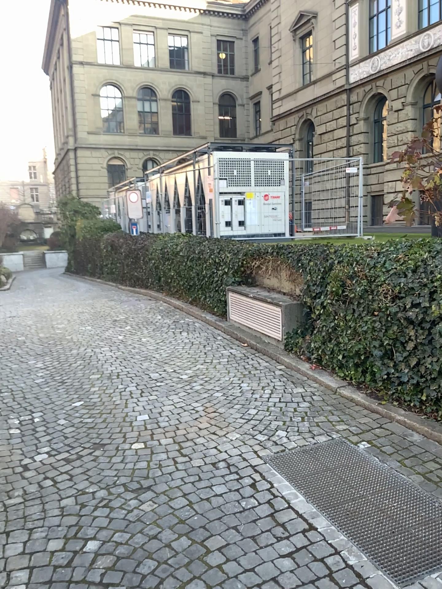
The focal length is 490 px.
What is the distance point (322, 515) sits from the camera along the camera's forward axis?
8.69ft

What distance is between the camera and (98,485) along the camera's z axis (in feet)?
10.1

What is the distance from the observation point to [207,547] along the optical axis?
2451mm

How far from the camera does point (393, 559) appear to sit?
7.55 feet

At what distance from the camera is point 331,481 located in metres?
2.99

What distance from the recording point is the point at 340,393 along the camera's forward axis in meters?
4.40

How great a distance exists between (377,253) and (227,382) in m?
1.89

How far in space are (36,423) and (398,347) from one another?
3021 mm

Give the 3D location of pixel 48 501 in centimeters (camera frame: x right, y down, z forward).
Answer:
(-102, 127, 291)

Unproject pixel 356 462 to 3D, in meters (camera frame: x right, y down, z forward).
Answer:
(0.89, 1.13, 3.18)

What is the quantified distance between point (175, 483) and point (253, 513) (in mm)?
575

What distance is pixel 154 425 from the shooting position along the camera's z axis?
393 cm

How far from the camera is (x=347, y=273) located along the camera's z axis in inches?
179

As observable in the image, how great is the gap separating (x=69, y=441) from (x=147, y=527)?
1.30 meters

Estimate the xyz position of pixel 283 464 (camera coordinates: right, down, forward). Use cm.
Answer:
(41, 116, 321)

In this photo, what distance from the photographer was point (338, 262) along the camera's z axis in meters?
4.80

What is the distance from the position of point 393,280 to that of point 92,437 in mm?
2712
